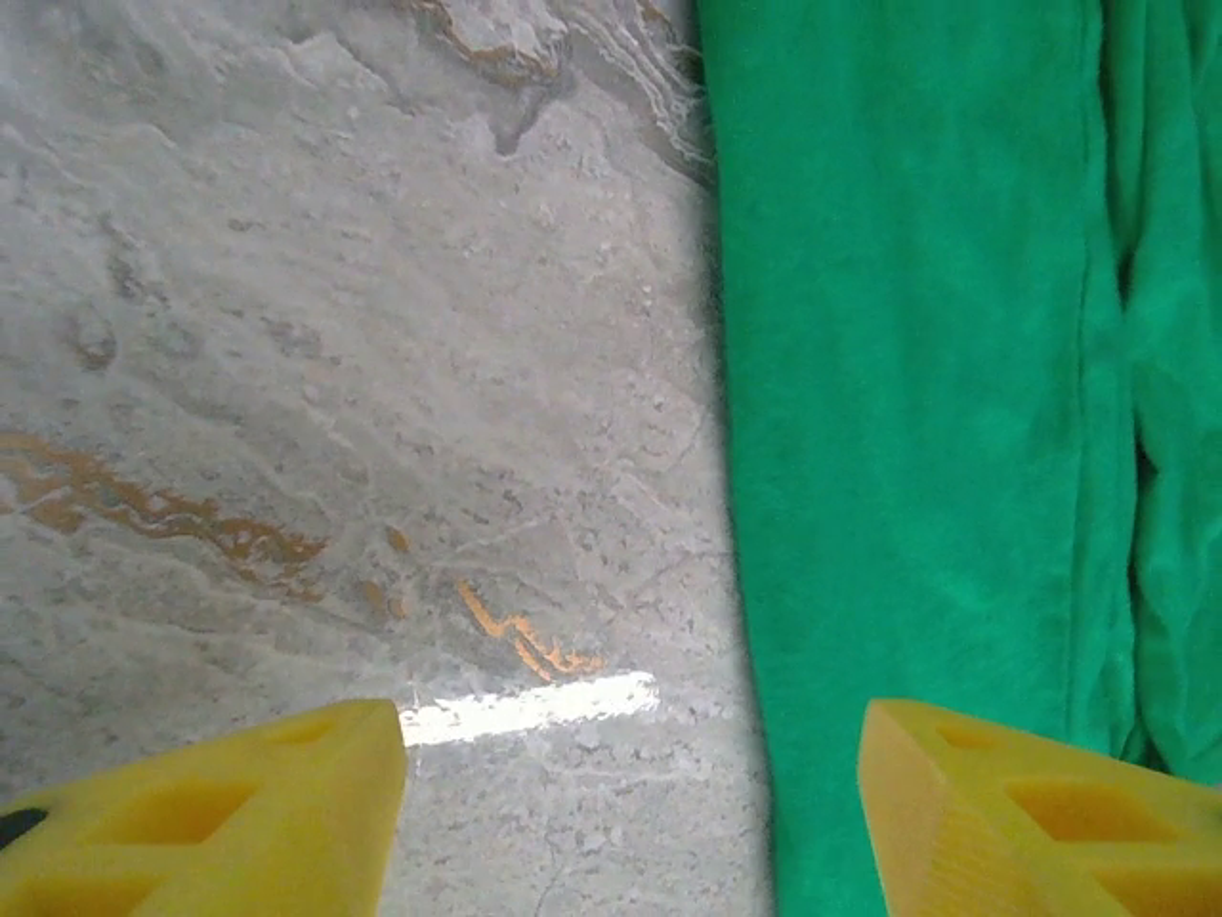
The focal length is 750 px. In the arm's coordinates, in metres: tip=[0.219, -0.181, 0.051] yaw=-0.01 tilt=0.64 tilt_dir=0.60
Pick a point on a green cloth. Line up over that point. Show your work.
Green cloth: pixel (969, 191)
Where the gripper would land: (510, 649)
Gap right in the image ≈ 0.103 m
Gap up in the image ≈ 0.086 m
Image right, in the arm's axes = (cos(yaw), sin(yaw)) = (cos(-0.01), sin(-0.01)) = (1.000, -0.010)
Image up, in the arm's axes = (-sin(yaw), cos(yaw)) = (0.010, 1.000)
Move = gap right * image right + gap up * image up = 0.103 * (1.000, -0.010) + 0.086 * (0.010, 1.000) = (0.104, 0.085) m
Goal = tip + move = (0.219, -0.181) + (0.104, 0.085) = (0.323, -0.096) m
Length of the move = sqrt(0.104^2 + 0.085^2) = 0.134 m
Lined up before moving (within 0.02 m)? 0.134 >= 0.02, so no
